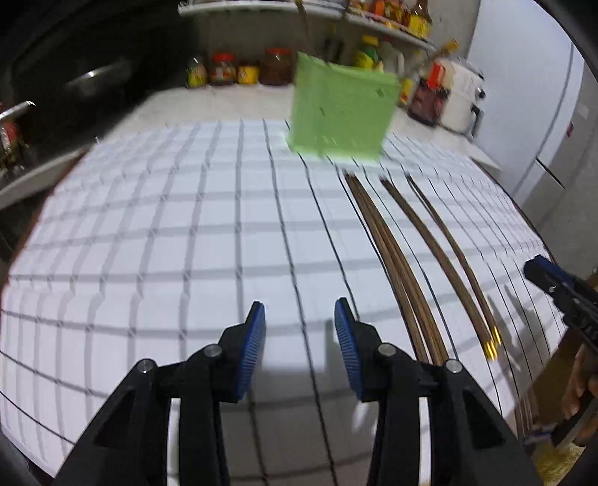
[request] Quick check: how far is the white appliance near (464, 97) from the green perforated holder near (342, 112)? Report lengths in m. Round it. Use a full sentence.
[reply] The real-world distance between the white appliance near (464, 97) and the green perforated holder near (342, 112) is approximately 0.69m.
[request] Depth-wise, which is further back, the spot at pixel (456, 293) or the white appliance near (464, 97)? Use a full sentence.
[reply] Of the spot at pixel (456, 293) and the white appliance near (464, 97), the one farther from the camera is the white appliance near (464, 97).
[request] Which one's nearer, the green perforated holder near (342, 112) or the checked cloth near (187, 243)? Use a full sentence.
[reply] For the green perforated holder near (342, 112) versus the checked cloth near (187, 243), closer to the camera is the checked cloth.
